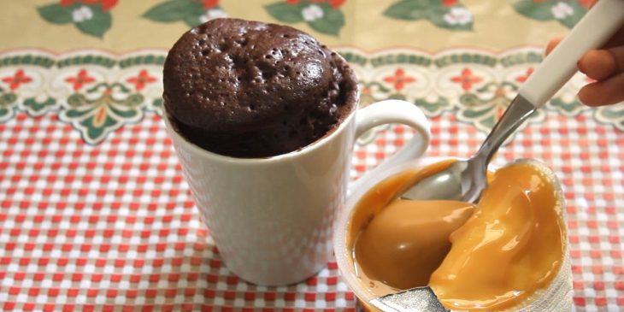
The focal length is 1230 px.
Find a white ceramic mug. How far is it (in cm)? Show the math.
Location: (287, 195)
Edges: (213, 233), (426, 120)
Apparent size = sqrt((426 - 213)**2 + (233 - 120)**2) = 241 px
True size ~ 11.1 cm
Depth = focal length * true size / apparent size = 1230 * 11.1 / 241 = 56.7 cm
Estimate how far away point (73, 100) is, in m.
0.714
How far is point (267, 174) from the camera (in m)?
0.533
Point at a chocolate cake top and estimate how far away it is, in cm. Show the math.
Location: (256, 87)
Edges: (163, 80), (356, 96)
Apparent size = sqrt((356 - 163)**2 + (96 - 80)**2) = 194 px
True size ~ 8.4 cm
Depth = focal length * true size / apparent size = 1230 * 8.4 / 194 = 53.3 cm
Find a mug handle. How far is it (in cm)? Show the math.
Location: (397, 117)
Edges: (348, 195), (412, 103)
Apparent size = sqrt((412 - 348)**2 + (195 - 103)**2) = 112 px
True size ~ 5.2 cm
Depth = focal length * true size / apparent size = 1230 * 5.2 / 112 = 57.1 cm
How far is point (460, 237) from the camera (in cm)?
54.2
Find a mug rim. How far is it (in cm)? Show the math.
Location: (268, 159)
Edges: (174, 140), (352, 121)
Apparent size = sqrt((352 - 174)**2 + (140 - 121)**2) = 179 px
True size ~ 7.8 cm
Depth = focal length * true size / apparent size = 1230 * 7.8 / 179 = 53.6 cm
